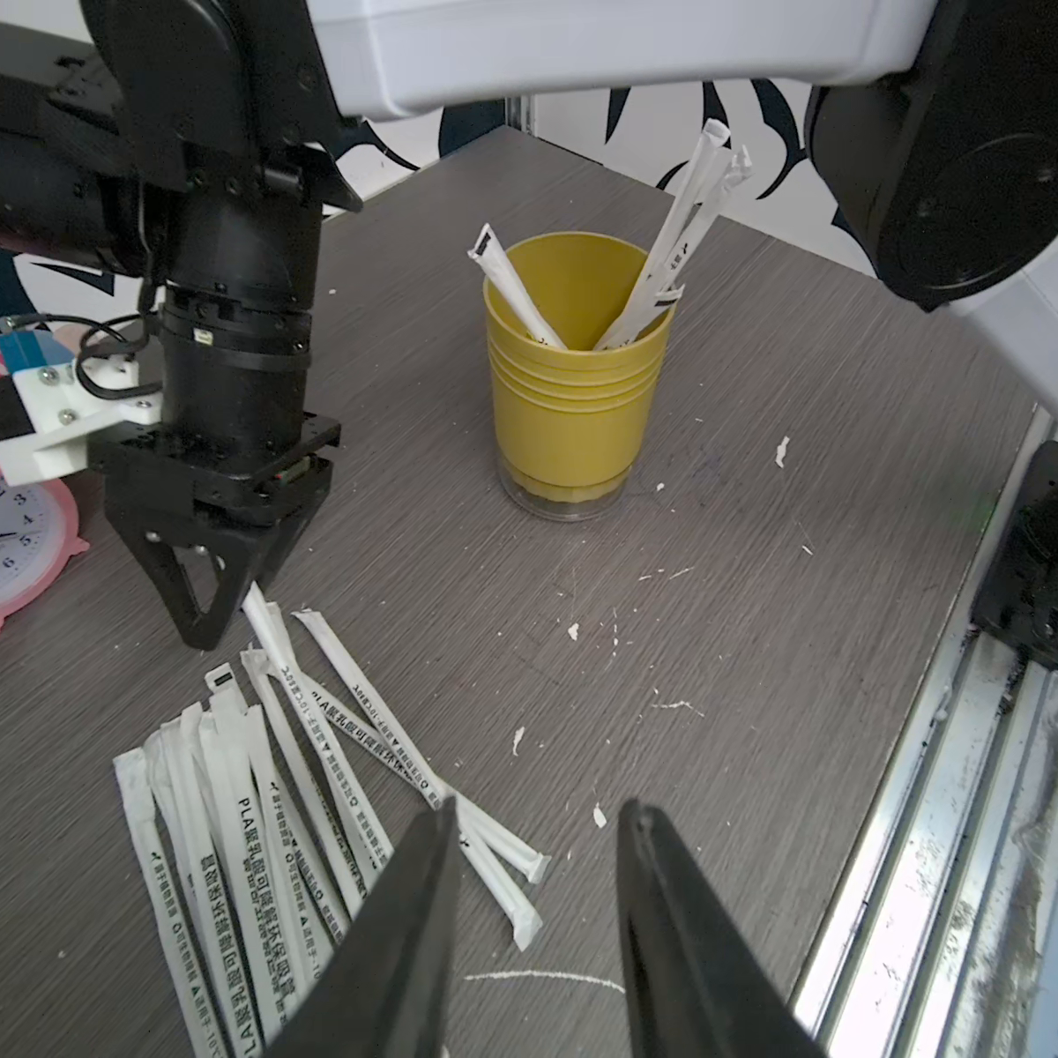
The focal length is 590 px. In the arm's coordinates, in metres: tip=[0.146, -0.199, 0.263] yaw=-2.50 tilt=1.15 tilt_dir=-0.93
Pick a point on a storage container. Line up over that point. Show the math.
Storage container: pixel (571, 385)
Spot straight below the gripper: (527, 957)
Error right in the picture ≈ 0.026 m
Error up in the picture ≈ 0.245 m
Picture right, in the arm's axes = (cos(yaw), sin(yaw)) = (cos(-2.50), sin(-2.50)) = (-0.801, -0.598)
Picture up, in the arm's axes = (-sin(yaw), cos(yaw)) = (0.598, -0.801)
Move = error right × picture right + error up × picture up = 0.026 × (-0.801, -0.598) + 0.245 × (0.598, -0.801) = (0.126, -0.212) m
New position = tip + move = (0.146, -0.199) + (0.126, -0.212) = (0.272, -0.411) m
Length of the move = √(0.126² + (-0.212)²) = 0.247 m
Already lined up (within 0.02 m)? 0.247 ≥ 0.02, so no
